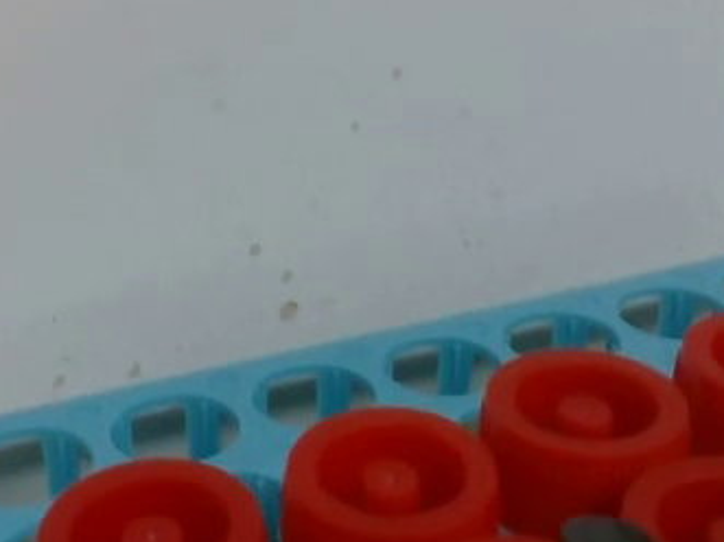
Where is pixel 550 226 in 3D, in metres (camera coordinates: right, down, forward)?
(0.052, -0.012, 0.371)

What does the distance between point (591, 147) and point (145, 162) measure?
12.4 centimetres

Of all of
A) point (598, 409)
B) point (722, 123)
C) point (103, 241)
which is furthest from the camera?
point (722, 123)

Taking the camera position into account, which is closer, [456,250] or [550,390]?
[550,390]

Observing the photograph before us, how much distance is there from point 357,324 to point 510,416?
0.17m

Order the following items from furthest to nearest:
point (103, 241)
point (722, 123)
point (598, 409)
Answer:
point (722, 123) → point (103, 241) → point (598, 409)

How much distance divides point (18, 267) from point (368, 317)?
9.6 cm

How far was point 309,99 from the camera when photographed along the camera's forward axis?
323mm

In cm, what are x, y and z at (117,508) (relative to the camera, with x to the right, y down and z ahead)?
(-3.4, 3.3, 18.1)

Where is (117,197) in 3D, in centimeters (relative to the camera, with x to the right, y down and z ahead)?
(-5.8, -1.8, 31.5)

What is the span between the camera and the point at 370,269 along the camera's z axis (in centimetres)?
35.3

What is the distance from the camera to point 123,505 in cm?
18.1

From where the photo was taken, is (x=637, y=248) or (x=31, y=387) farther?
(x=637, y=248)

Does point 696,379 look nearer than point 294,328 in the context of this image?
Yes

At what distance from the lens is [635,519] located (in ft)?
0.54

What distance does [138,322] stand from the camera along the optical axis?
333mm

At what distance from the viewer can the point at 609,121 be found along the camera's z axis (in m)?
0.36

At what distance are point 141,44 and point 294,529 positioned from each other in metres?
0.15

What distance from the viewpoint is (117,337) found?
1.091ft

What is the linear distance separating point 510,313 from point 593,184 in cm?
5.7

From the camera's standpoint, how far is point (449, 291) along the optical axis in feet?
1.20

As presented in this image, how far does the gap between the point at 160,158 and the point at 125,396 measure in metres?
0.06

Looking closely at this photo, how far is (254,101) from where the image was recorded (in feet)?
1.04
